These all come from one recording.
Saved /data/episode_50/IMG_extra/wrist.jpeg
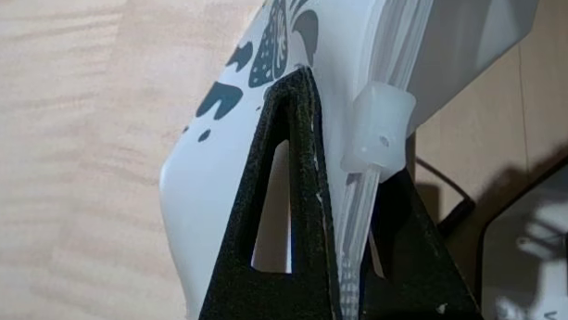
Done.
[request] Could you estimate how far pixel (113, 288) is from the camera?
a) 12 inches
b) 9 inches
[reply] b)
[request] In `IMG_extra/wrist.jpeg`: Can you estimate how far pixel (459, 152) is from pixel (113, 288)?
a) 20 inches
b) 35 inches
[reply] b)
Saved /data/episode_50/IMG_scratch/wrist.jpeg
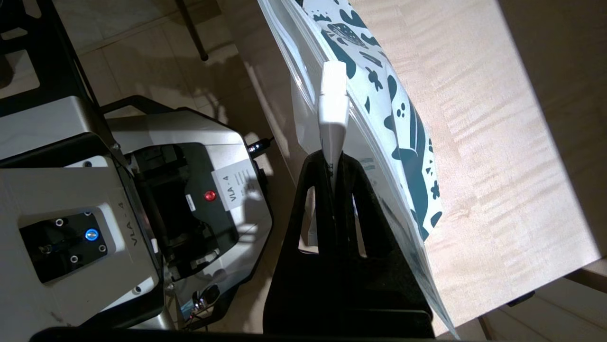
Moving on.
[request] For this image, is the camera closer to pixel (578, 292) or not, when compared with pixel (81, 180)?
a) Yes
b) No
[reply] b)
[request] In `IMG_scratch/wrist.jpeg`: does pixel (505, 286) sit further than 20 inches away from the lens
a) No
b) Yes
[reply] a)
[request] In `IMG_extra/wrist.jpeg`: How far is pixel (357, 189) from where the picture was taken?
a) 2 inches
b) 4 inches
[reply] b)
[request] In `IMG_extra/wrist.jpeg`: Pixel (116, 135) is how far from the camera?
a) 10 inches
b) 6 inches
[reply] a)
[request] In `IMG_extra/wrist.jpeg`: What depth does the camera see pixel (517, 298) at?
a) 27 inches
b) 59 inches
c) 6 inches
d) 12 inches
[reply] a)
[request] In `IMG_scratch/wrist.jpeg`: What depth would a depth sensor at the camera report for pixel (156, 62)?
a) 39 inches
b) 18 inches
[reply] a)
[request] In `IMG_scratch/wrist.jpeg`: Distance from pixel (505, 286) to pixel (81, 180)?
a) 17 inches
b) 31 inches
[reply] a)
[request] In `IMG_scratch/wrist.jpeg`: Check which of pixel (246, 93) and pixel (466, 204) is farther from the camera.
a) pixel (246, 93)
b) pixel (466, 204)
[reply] a)
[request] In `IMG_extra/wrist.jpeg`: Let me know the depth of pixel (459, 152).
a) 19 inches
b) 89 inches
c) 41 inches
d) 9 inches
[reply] c)
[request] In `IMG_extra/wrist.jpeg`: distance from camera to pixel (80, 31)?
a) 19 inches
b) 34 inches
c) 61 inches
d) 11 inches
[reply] d)
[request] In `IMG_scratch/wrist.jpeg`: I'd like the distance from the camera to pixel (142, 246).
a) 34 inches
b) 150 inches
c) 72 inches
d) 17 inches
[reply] d)
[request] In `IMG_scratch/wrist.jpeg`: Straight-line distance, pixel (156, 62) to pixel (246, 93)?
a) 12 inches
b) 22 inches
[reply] a)
